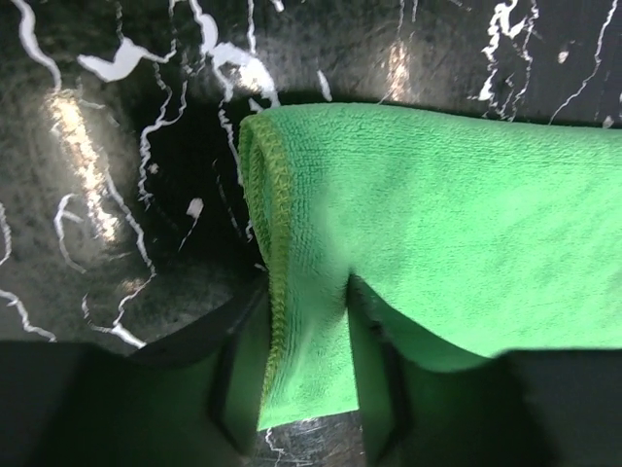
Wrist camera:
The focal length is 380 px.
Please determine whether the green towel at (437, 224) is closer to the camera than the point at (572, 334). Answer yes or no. yes
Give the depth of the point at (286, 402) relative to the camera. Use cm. Estimated at 15.1 centimetres.
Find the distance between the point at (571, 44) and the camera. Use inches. Looks like 5.9 inches.
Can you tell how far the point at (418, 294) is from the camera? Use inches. About 6.3 inches from the camera.
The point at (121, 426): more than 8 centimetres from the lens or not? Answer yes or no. no
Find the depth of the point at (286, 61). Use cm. Roughly 11.8 centimetres.
